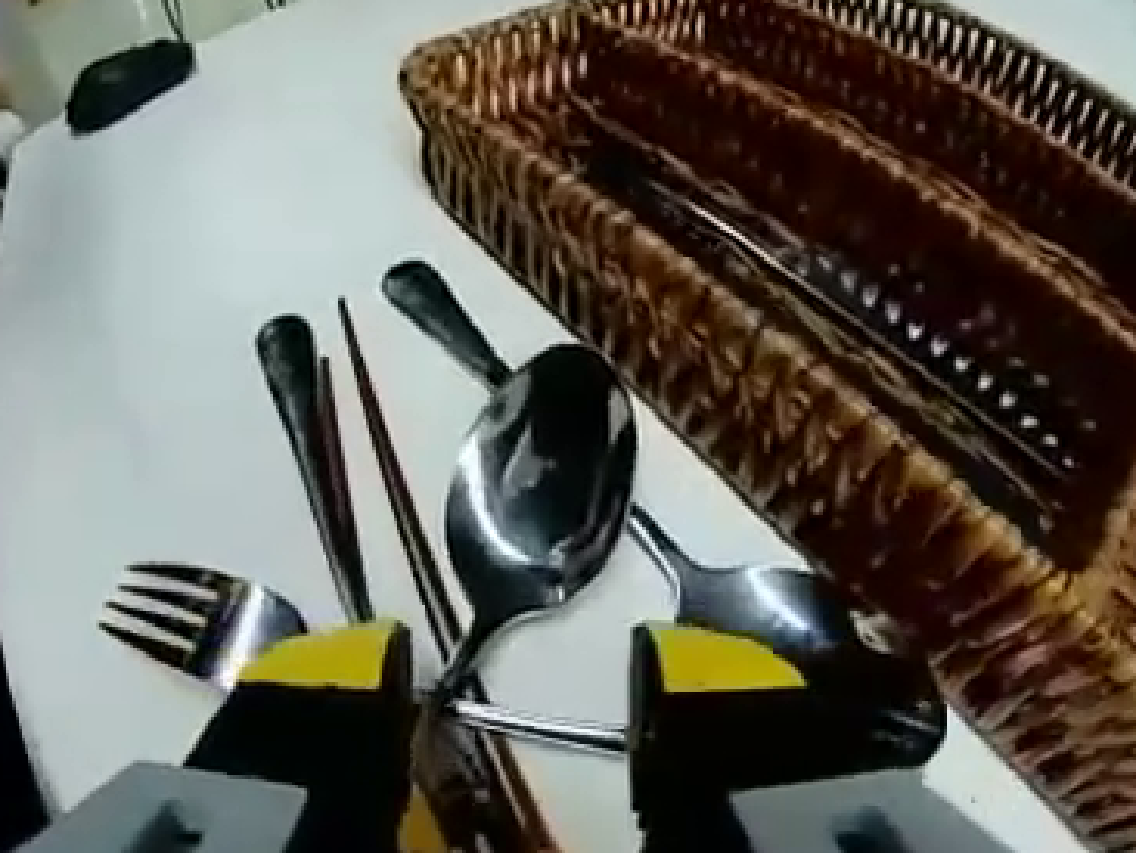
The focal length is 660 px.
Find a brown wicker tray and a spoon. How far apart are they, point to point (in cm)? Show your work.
Brown wicker tray: pixel (1044, 395), depth: about 13.8 cm
Spoon: pixel (541, 494), depth: about 14.1 cm
Gap across the image: about 14.4 cm
Depth gap = 14.1 - 13.8 = 0.3 cm
Distance = sqrt(gap across the image^2 + depth gap^2) = sqrt(14.4^2 + 0.3^2) = 14.4 cm
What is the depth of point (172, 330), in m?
0.216
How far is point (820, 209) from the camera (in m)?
0.190
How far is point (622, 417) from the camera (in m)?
0.151
